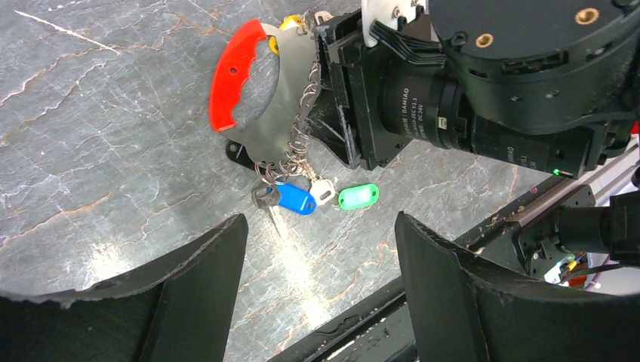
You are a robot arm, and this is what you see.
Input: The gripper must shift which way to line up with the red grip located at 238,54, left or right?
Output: left
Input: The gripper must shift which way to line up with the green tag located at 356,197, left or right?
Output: right
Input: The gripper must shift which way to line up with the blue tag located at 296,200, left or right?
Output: left
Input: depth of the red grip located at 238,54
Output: about 29.9 cm
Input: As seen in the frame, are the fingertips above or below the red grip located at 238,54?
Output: below
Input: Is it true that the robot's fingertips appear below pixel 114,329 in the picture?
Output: no
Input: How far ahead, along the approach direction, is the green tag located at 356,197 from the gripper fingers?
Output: about 11.9 cm
